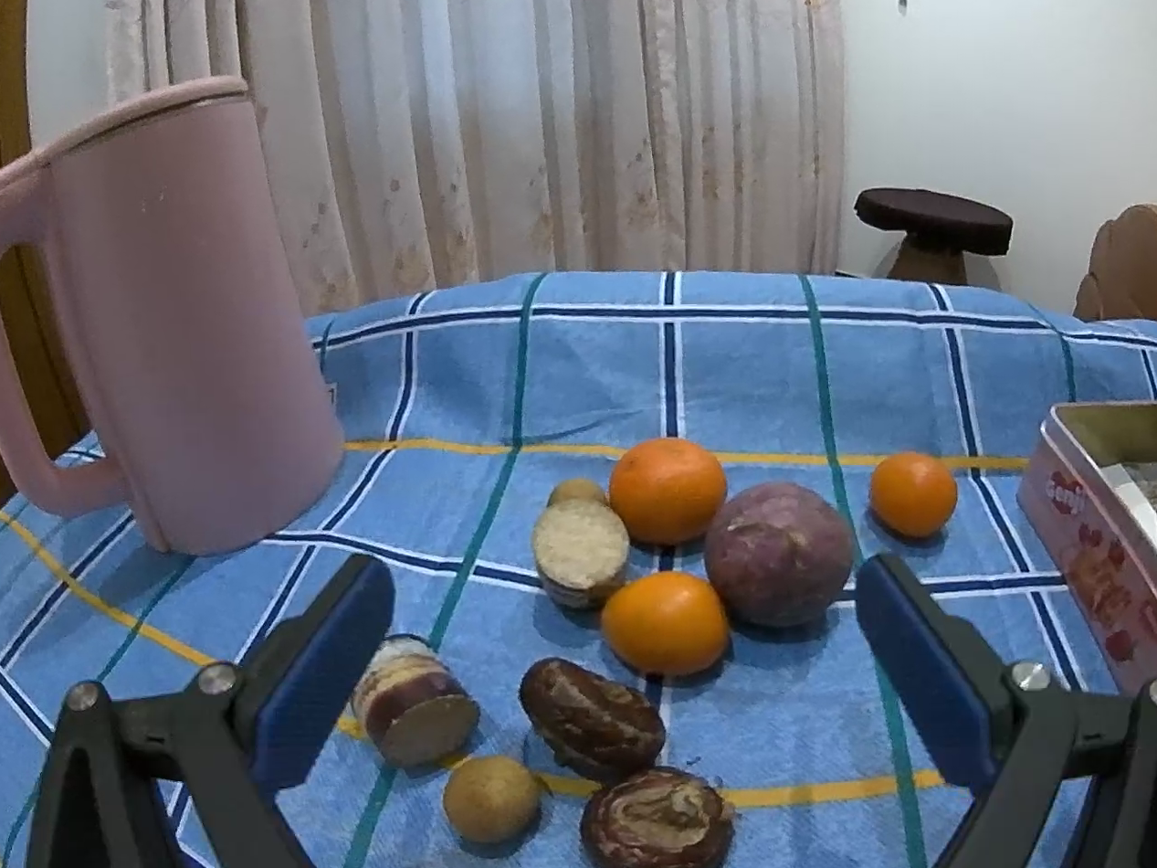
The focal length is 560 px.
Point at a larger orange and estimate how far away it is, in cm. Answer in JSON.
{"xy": [667, 491], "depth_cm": 21.3}
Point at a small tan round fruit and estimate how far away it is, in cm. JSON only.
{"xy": [489, 797], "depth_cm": 11.6}
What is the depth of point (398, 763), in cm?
13.2
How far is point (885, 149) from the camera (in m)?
2.118
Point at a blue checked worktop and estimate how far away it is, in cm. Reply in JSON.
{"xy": [821, 396], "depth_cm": 27.0}
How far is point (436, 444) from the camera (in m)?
0.289
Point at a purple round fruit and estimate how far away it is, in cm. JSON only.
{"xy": [776, 555], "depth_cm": 16.1}
